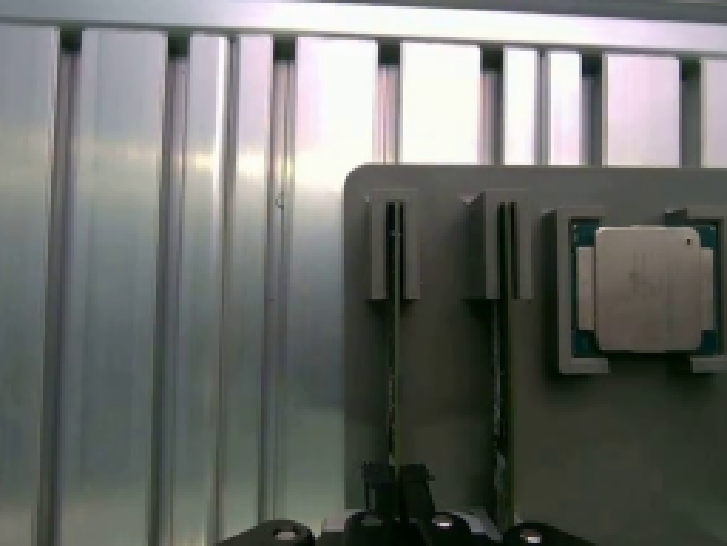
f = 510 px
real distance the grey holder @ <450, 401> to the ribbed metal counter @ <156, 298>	0.11 meters
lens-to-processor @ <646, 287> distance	0.17 meters
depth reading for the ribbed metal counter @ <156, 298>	0.19 meters
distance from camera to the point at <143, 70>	0.19 meters
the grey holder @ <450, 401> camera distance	0.18 meters
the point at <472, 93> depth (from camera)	0.20 meters
